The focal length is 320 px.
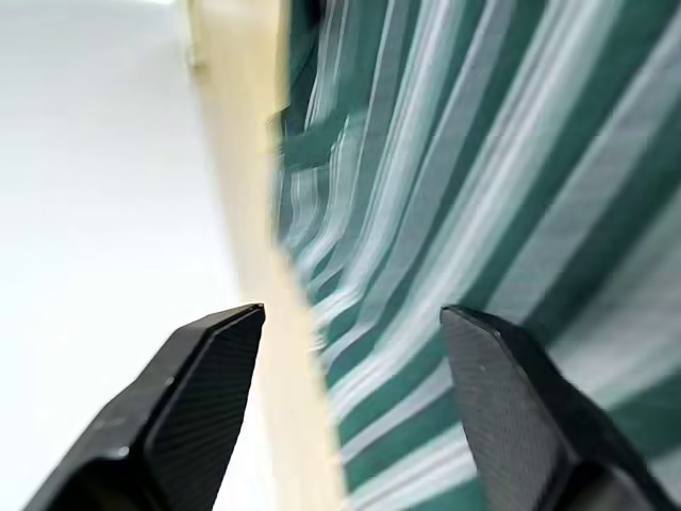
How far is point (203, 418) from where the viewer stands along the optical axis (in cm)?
6.4

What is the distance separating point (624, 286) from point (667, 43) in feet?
0.161

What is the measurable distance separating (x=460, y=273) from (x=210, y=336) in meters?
0.083

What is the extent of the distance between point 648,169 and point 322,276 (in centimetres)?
17.0

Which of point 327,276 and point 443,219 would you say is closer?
point 443,219

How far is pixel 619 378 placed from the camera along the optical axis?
0.239ft

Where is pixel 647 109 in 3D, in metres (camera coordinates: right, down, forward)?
(0.061, -0.034, 0.064)

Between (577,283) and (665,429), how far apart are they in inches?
1.38

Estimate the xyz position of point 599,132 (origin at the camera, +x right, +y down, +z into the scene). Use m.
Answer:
(0.057, -0.032, 0.072)

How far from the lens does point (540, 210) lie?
8.7 cm

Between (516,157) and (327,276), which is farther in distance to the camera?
(327,276)

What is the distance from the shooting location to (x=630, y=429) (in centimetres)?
6.9

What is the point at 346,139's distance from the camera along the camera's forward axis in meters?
0.171

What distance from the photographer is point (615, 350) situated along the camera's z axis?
3.00 inches

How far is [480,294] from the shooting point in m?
0.107

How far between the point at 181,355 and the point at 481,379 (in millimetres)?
66

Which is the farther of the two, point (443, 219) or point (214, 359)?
point (443, 219)

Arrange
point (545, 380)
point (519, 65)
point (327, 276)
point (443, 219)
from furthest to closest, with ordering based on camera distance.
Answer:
point (327, 276) → point (443, 219) → point (519, 65) → point (545, 380)

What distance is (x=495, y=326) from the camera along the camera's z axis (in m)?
0.075

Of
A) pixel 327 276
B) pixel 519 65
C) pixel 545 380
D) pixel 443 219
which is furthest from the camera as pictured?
pixel 327 276

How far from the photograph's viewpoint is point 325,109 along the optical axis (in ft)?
0.601

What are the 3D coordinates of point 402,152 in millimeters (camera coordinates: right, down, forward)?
(23, -51, 131)

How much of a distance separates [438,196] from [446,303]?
39 mm
